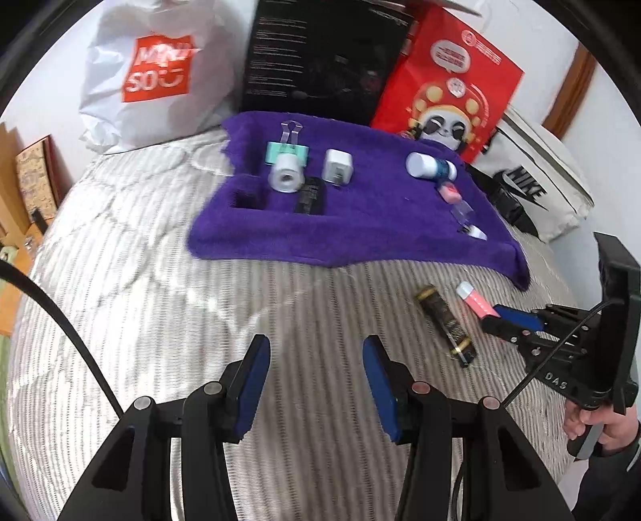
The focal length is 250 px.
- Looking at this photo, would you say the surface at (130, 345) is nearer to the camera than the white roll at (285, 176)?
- yes
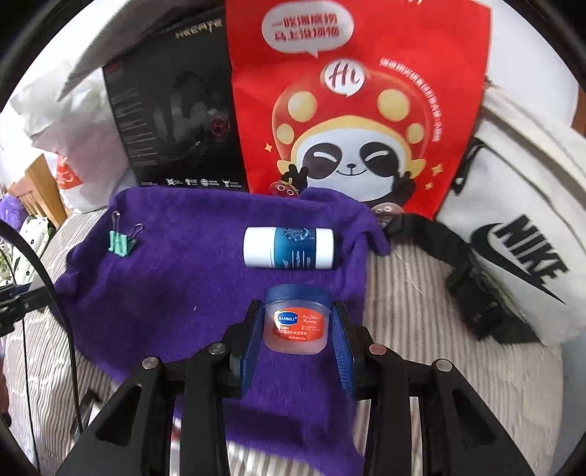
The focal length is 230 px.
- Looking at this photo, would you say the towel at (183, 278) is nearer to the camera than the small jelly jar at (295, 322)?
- no
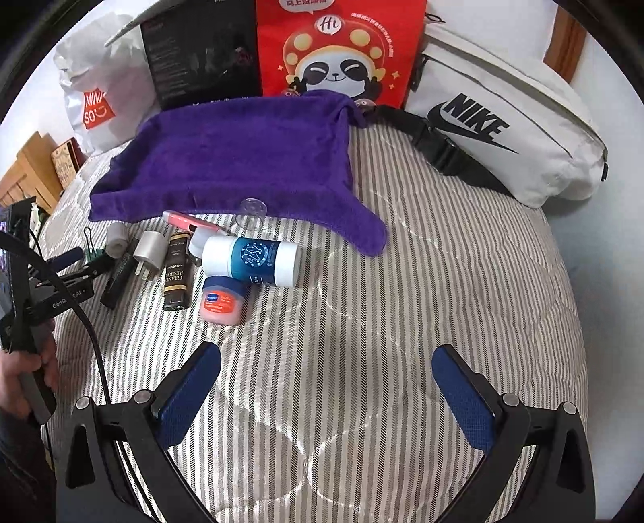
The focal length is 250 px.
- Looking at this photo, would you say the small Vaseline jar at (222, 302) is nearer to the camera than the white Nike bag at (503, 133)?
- yes
